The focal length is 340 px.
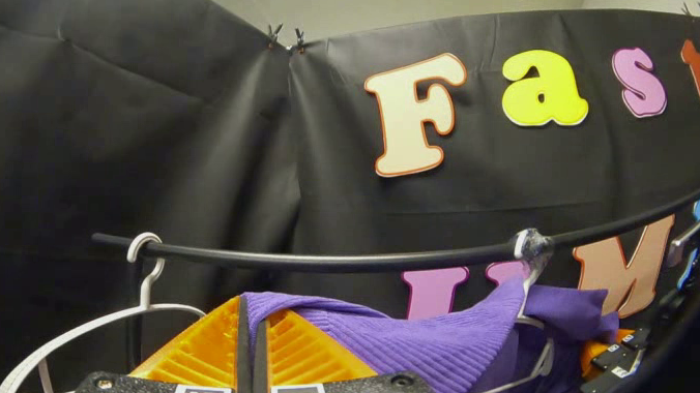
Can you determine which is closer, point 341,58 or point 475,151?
point 475,151

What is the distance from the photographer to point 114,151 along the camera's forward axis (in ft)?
1.38

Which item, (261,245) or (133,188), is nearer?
(133,188)

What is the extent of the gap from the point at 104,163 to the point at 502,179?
2.462ft

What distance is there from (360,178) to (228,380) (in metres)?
0.72

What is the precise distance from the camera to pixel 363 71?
0.85 meters

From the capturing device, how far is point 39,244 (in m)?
0.30

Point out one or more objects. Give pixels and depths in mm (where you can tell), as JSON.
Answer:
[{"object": "sweater", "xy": [449, 344]}, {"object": "bare hanger", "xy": [67, 334]}, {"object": "rail", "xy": [317, 259], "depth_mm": 259}]

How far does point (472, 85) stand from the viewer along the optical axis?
72.3 cm

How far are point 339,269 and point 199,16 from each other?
727mm

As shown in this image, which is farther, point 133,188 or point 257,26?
point 257,26

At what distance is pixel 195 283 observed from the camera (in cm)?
54.4

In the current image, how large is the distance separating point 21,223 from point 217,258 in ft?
1.03

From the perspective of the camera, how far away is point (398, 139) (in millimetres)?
771

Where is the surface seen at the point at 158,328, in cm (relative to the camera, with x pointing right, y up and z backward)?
(-30.3, -27.8, -46.6)

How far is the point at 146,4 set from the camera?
46.8cm

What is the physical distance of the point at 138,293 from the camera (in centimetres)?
25.3

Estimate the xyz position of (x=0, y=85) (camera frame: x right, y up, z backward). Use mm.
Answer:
(-463, 154, -232)
